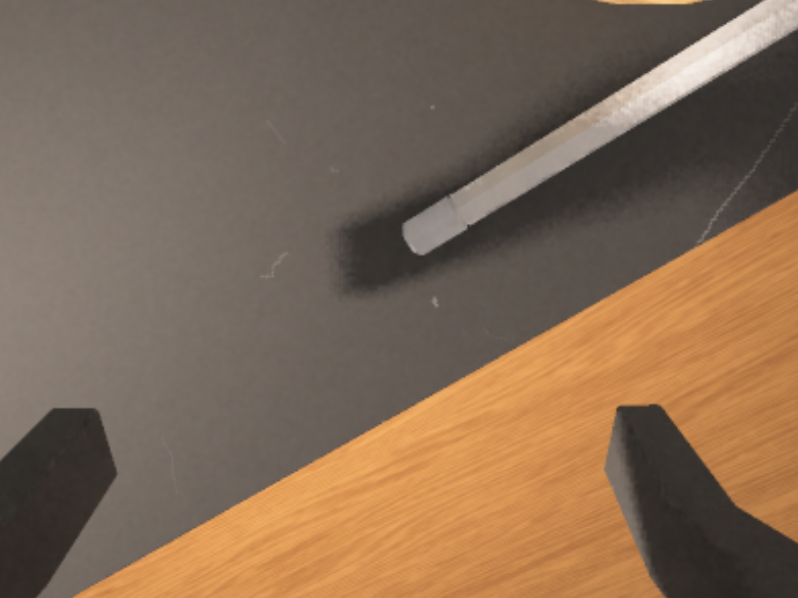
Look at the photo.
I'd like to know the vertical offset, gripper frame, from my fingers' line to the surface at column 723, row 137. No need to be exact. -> 6 centimeters up.
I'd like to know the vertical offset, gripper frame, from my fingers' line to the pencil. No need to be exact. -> 7 centimeters up.
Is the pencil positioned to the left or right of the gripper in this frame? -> Right.
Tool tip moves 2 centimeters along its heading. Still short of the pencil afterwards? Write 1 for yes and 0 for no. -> 1
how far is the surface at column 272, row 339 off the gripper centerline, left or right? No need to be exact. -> 3 centimeters left.
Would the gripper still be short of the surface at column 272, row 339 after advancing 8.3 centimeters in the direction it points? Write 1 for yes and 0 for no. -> 0
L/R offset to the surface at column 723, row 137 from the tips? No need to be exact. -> 9 centimeters right.
